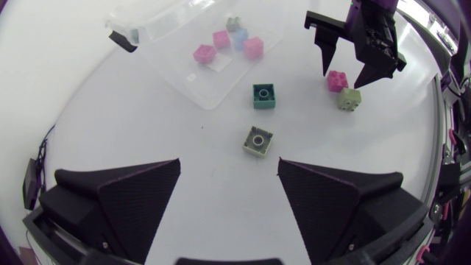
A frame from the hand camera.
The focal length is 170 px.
1. With the green brick near 263,90 as the goal, is the required motion of the pink brick near 337,83 to the left or to the right in the image?
A: right
B: left
B
2. Does the width of the green brick near 263,90 fall short of 5 centimeters?
A: No
B: Yes
B
